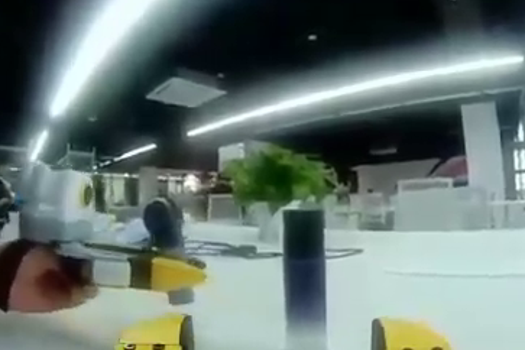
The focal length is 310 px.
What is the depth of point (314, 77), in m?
3.79
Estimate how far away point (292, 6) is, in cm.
249.0
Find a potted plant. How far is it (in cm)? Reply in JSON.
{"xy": [272, 178], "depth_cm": 92.5}
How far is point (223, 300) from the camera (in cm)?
37.2
